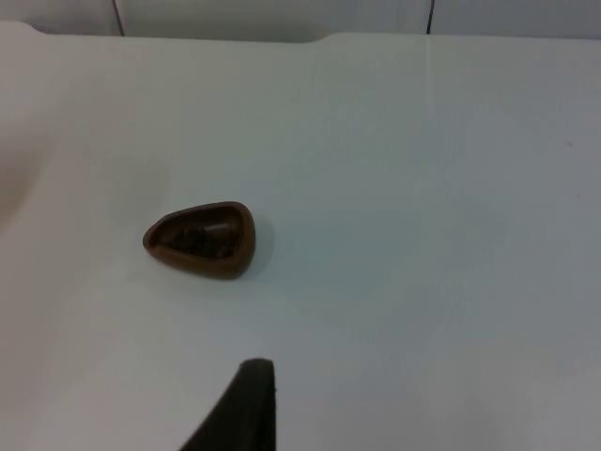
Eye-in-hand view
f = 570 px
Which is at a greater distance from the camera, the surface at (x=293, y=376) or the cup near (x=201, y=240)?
The cup near (x=201, y=240)
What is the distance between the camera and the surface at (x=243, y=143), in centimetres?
59.6 centimetres
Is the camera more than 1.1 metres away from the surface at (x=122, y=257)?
No
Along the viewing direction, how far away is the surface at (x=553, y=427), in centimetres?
38.9 centimetres
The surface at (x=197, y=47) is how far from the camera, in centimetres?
71.9 centimetres
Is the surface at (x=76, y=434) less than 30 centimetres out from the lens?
No
